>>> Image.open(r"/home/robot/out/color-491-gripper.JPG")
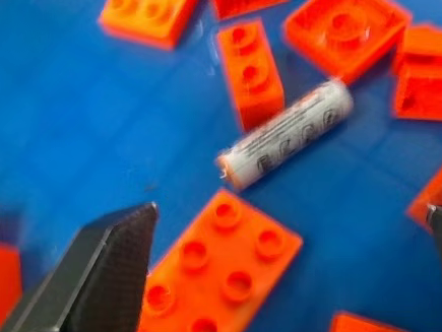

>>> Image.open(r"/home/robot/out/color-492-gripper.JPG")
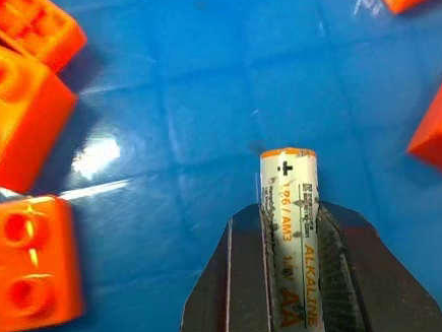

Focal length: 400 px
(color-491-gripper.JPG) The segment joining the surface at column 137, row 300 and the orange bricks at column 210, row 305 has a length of 1.3 inches.
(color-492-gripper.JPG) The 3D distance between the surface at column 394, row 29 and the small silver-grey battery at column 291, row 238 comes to 3.2 inches.
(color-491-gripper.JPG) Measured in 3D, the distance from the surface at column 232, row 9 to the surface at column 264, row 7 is 0.5 inches.
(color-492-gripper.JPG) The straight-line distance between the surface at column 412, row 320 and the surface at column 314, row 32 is 3.8 inches.
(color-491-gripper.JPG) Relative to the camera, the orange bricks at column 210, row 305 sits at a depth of 4.4 inches.
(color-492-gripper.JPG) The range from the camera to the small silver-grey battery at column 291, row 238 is 3.6 inches.
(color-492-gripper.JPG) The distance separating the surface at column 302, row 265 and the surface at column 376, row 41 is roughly 3.1 inches.
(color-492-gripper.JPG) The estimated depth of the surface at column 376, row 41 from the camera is 5.0 inches.
